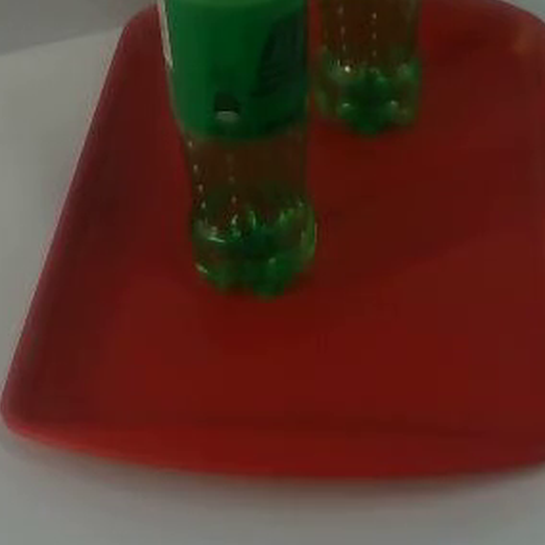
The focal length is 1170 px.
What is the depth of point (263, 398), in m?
0.530
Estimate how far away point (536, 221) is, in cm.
60.2
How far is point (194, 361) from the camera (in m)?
0.544
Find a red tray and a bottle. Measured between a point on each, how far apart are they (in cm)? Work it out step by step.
Red tray: pixel (423, 354), depth ≈ 54.6 cm
Bottle: pixel (231, 18), depth ≈ 45.4 cm
Offset across the image ≈ 14.6 cm
Depth offset = 54.6 - 45.4 = 9.2 cm
Straight-line distance = sqrt(offset across the image^2 + depth offset^2) = sqrt(14.6^2 + 9.2^2) = 17.3 cm
